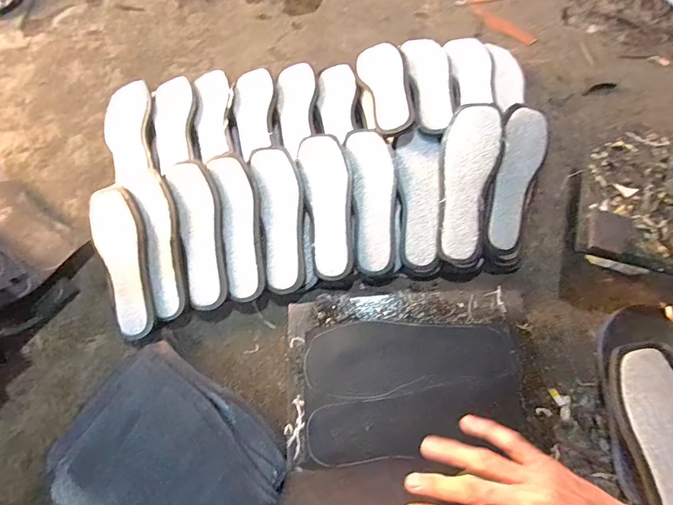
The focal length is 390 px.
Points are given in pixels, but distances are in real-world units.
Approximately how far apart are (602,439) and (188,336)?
0.604 m

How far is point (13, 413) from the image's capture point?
0.554 metres

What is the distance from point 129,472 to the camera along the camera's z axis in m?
0.489

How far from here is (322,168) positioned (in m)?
0.613

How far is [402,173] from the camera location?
61.6 cm

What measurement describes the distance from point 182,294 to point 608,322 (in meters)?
0.633

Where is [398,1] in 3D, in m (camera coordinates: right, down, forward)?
(0.132, -0.536, 0.829)

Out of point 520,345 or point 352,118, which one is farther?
point 352,118

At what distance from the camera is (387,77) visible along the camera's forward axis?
651 mm

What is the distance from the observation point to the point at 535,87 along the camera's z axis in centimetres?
74.6

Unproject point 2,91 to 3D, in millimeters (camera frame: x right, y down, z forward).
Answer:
(-648, -313, 754)

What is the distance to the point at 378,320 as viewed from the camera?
1.784 feet

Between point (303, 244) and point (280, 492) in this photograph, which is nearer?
point (280, 492)

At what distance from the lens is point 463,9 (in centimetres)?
80.1

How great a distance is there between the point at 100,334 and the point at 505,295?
1.988 ft

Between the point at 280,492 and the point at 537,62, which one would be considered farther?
the point at 537,62

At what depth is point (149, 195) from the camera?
594mm

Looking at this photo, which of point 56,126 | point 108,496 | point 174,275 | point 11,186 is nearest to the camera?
point 108,496

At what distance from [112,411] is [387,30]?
0.816 m

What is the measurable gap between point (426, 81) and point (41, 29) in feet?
2.628

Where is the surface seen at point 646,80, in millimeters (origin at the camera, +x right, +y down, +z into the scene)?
(582, -323, 729)

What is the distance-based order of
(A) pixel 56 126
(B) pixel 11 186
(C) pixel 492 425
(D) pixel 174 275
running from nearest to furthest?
(C) pixel 492 425, (D) pixel 174 275, (B) pixel 11 186, (A) pixel 56 126

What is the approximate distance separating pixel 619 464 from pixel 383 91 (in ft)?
2.082
